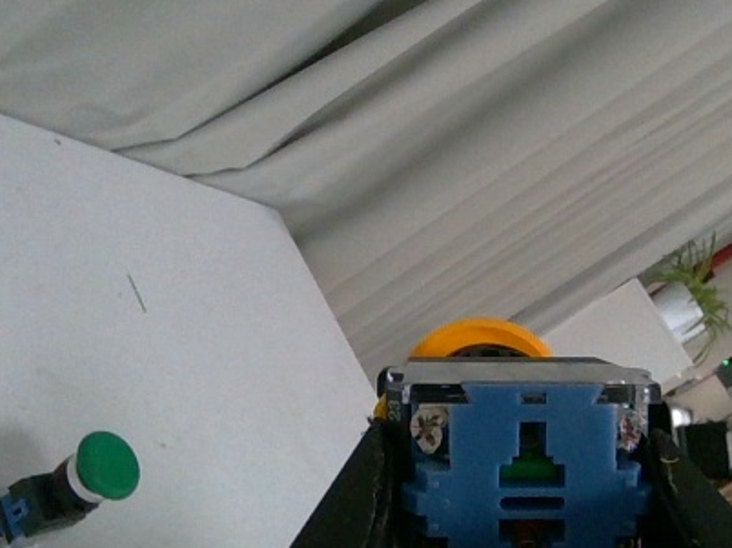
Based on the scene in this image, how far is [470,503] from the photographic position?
0.285ft

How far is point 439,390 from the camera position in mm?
89

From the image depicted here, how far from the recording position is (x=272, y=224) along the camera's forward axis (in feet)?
3.182

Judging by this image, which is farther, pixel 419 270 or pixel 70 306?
pixel 419 270

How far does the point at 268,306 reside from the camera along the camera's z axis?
2.726 ft

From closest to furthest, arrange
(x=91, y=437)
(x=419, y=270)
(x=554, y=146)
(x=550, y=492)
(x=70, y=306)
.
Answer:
(x=550, y=492) < (x=91, y=437) < (x=70, y=306) < (x=554, y=146) < (x=419, y=270)

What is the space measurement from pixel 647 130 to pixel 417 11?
0.644 meters

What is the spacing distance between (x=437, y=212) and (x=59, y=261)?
54.9 centimetres

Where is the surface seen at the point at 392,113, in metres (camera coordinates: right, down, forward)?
(0.031, -0.178, 0.809)

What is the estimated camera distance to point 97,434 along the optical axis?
15.14 inches

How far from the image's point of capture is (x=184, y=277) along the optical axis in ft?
2.318

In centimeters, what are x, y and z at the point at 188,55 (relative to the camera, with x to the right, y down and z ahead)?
(-14.3, -17.8, 60.6)

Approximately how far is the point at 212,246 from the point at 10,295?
0.998 feet

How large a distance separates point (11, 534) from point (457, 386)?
36.7 centimetres

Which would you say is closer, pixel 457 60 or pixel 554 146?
pixel 457 60

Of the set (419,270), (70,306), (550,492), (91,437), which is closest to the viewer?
(550,492)

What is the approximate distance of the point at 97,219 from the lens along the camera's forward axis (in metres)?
0.636

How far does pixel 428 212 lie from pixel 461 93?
0.192m

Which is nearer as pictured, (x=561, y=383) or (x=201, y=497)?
(x=561, y=383)

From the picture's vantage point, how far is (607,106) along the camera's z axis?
0.987 metres

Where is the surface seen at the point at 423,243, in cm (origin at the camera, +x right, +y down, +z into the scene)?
(9.1, -4.8, 112.6)

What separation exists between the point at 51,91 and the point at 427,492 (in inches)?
22.96

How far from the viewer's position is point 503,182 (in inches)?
41.87
